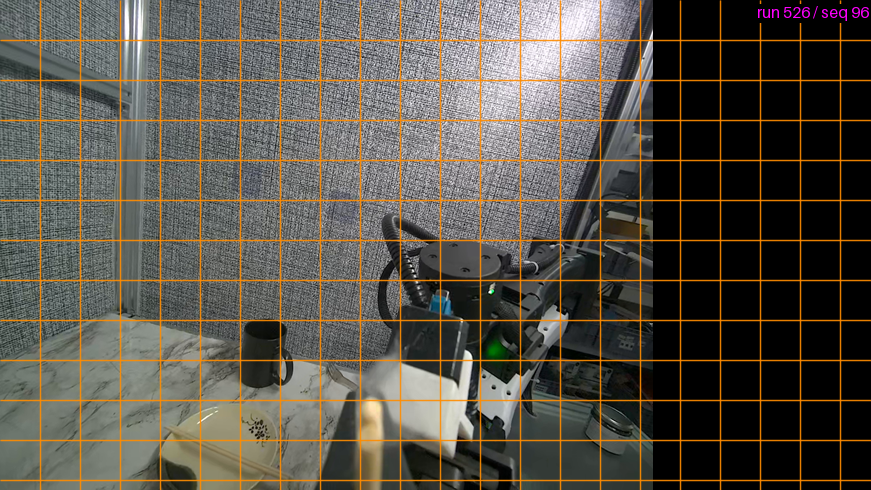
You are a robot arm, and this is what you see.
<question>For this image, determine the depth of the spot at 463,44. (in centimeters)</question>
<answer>52.4</answer>
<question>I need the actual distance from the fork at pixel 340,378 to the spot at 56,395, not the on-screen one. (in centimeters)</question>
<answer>43.5</answer>
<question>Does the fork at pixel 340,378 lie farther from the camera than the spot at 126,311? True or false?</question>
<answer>False.</answer>
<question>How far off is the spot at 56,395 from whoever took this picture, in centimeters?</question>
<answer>44.1</answer>
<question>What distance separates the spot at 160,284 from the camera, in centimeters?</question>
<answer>74.9</answer>
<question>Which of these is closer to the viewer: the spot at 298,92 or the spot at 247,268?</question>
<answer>spot at 298,92</answer>
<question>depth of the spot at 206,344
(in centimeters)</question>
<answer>59.0</answer>
